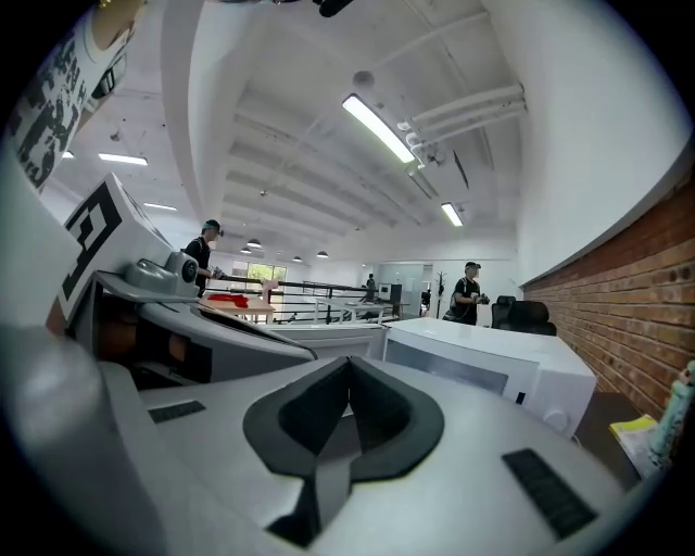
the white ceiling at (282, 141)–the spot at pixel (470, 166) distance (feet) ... 10
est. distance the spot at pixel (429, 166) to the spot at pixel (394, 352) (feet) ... 8
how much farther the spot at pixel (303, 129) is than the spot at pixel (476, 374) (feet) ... 5
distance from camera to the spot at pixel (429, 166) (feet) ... 6
